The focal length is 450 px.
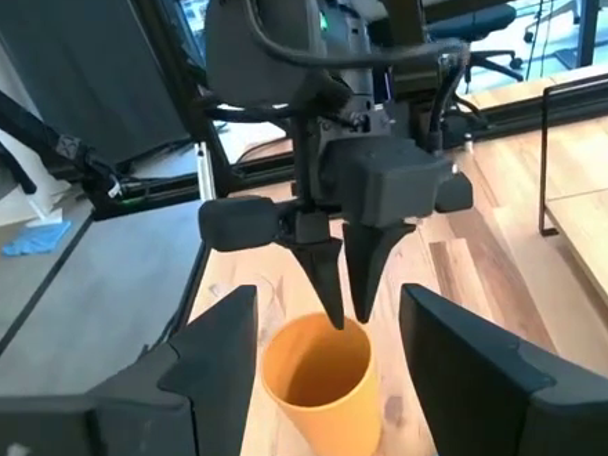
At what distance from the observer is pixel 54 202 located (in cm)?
310.8

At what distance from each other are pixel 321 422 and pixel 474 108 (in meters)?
0.647

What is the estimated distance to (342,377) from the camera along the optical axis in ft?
1.261

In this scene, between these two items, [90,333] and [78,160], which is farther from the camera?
[90,333]

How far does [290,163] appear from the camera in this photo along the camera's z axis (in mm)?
835

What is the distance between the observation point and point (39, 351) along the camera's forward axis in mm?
1974

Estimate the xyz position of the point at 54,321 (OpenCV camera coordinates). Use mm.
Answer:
(-1207, 450, 2123)

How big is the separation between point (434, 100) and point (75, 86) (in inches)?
123.42

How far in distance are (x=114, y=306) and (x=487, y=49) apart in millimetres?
2802

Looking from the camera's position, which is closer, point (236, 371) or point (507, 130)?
point (236, 371)

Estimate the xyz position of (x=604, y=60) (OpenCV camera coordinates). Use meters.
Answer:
(1.833, -1.027, 2.770)

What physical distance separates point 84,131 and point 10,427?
337.4 cm

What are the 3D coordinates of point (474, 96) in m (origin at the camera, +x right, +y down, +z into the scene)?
(0.326, -0.253, 0.867)

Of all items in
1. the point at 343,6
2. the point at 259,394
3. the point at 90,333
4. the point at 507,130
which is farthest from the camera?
the point at 90,333

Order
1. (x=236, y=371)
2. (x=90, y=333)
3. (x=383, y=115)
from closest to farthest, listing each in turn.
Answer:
(x=236, y=371), (x=383, y=115), (x=90, y=333)

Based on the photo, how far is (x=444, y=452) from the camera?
84mm

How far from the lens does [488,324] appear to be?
0.084 m

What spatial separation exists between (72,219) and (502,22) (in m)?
2.901

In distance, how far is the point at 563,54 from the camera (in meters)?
2.900

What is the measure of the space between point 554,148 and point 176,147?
9.891 feet

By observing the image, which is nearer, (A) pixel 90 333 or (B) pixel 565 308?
(B) pixel 565 308

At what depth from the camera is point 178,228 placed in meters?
2.503

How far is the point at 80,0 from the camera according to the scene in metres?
2.684
